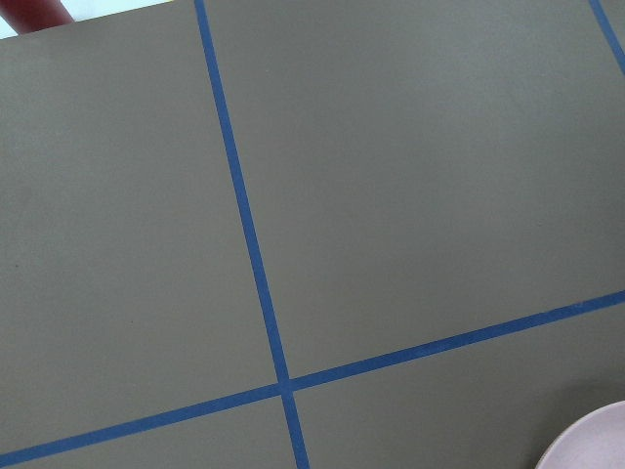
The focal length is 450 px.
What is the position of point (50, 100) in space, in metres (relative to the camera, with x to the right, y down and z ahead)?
(-0.256, -0.134, 0.442)

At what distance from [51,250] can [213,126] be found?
185 millimetres

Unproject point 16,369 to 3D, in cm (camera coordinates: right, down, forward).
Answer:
(-25.3, 11.3, 38.5)

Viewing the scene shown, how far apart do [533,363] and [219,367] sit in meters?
0.268

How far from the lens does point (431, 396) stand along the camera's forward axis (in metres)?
0.381

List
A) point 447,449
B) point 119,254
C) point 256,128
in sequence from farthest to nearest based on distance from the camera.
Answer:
point 256,128, point 119,254, point 447,449

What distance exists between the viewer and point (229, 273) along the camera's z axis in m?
0.404

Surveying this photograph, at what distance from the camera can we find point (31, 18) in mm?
494

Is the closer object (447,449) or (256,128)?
(447,449)

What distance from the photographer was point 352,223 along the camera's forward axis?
0.415m

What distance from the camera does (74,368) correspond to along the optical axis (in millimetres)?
385

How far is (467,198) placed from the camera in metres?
0.420

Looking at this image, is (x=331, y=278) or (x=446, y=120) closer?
(x=331, y=278)

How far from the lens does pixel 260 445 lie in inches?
14.65

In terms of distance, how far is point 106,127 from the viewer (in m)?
0.436

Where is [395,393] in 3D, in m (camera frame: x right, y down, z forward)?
(0.069, 0.131, 0.381)

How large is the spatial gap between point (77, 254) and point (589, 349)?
457 mm

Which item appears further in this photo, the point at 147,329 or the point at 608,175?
the point at 608,175

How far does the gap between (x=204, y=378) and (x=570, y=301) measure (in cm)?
32.5

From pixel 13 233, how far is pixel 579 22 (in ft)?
1.934

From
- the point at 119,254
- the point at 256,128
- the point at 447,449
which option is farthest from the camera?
the point at 256,128

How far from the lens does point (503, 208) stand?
41.8 cm

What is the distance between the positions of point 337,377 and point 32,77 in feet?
1.351
